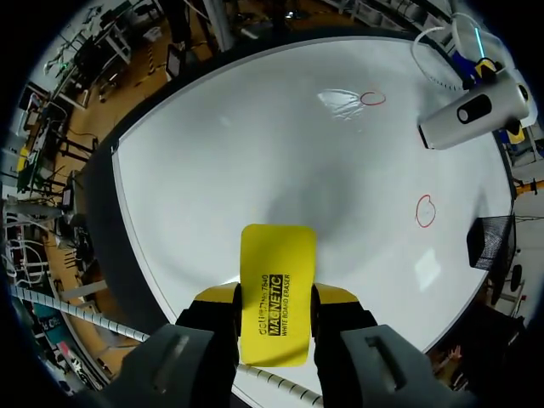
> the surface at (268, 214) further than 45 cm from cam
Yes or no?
No.
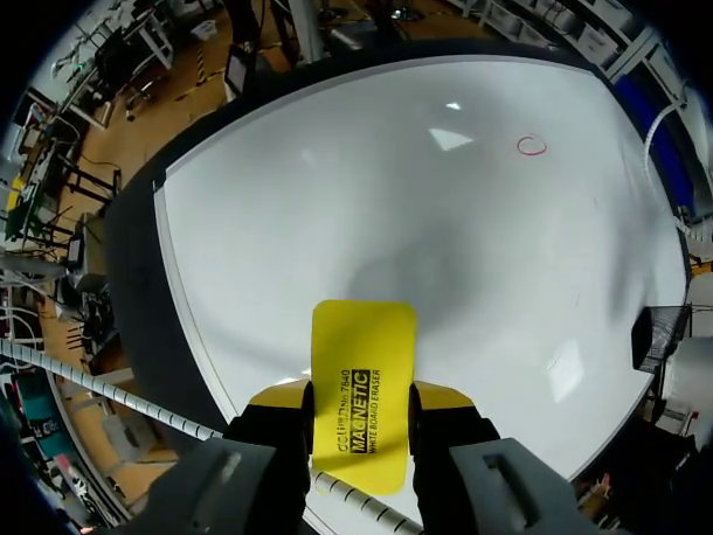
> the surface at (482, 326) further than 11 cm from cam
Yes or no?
Yes.
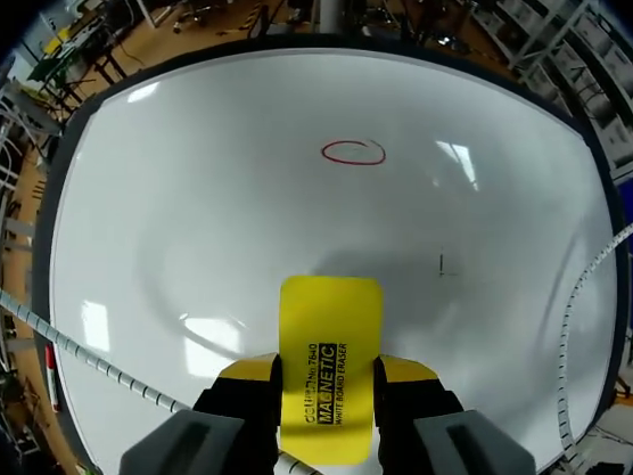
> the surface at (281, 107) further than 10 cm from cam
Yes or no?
Yes.
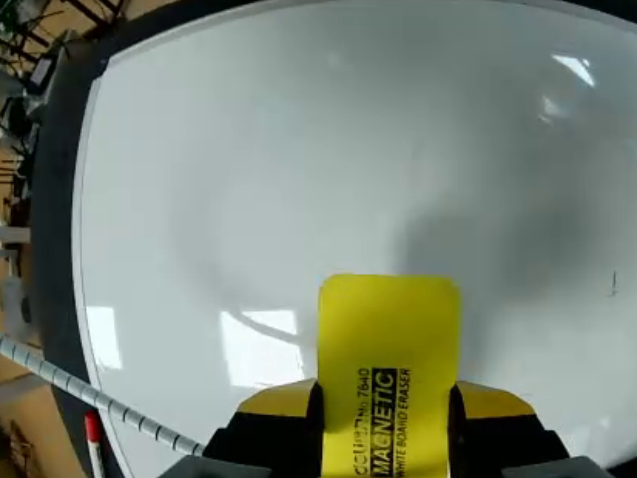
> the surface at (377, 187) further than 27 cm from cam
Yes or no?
No.
